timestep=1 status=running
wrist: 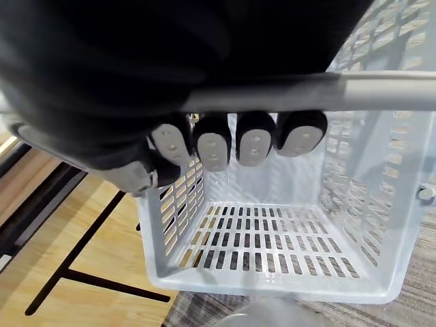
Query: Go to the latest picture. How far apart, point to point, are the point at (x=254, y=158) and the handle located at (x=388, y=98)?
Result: 0.049 metres
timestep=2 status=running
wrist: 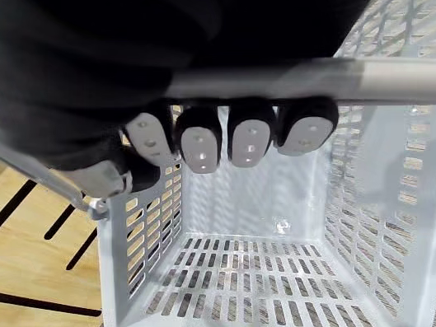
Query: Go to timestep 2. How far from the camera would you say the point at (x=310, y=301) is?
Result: 0.237 metres
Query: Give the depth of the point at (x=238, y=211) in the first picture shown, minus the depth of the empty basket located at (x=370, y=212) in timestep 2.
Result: 0.121 metres
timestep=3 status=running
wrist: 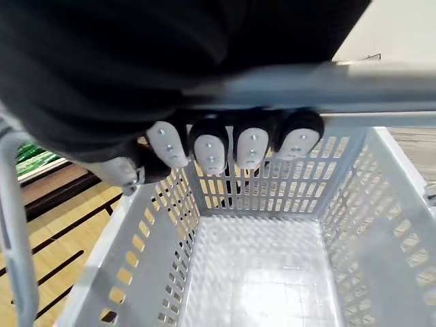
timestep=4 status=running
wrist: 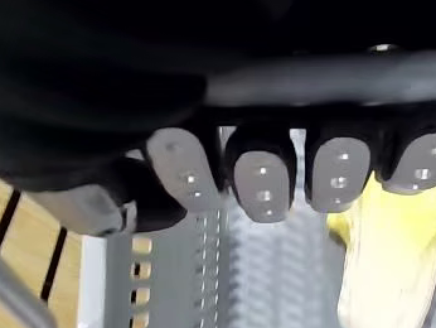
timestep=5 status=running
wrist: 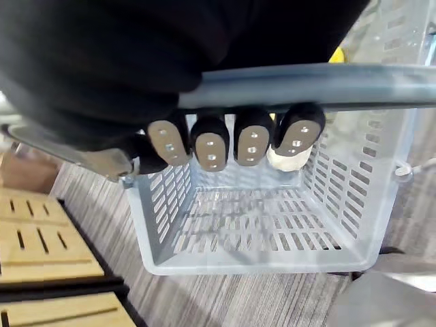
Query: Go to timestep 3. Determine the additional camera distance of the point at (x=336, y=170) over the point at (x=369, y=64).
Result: 0.198 metres
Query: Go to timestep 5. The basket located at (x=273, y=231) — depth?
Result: 0.278 metres
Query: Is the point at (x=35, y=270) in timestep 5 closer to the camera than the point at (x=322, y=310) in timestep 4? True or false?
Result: false
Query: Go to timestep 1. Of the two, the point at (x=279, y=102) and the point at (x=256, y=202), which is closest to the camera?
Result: the point at (x=279, y=102)
